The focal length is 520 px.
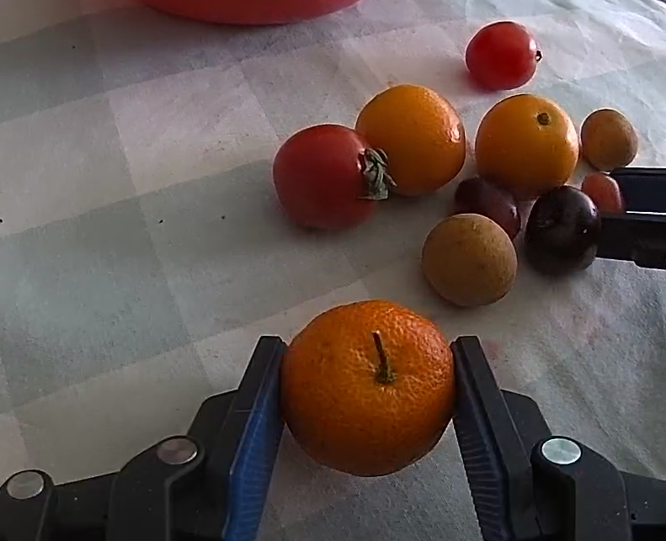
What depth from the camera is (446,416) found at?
106 mm

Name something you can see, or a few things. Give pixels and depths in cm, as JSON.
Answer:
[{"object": "stemmed orange tangerine", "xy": [371, 389], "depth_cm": 10.0}]

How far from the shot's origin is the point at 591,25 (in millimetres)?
281

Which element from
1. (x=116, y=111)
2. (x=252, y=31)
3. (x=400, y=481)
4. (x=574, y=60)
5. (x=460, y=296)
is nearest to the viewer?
(x=400, y=481)

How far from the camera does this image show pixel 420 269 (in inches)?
6.45

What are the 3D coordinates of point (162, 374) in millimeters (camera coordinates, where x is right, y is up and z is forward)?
(-45, -28, 131)

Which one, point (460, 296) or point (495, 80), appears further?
point (495, 80)

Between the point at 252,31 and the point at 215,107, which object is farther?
the point at 252,31

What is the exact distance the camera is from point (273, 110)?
0.617ft

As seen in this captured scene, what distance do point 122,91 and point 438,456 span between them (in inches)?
6.58

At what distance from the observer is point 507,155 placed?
16.5 cm

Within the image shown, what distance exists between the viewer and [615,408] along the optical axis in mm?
148

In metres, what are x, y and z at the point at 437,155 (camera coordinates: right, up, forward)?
(0.033, 0.036, 0.158)

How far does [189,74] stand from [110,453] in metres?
0.144

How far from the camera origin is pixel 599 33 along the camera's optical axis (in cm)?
27.7

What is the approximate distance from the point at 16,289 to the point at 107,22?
13.4 centimetres

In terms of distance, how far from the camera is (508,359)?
0.499ft

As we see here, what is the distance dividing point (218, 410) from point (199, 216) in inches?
3.13
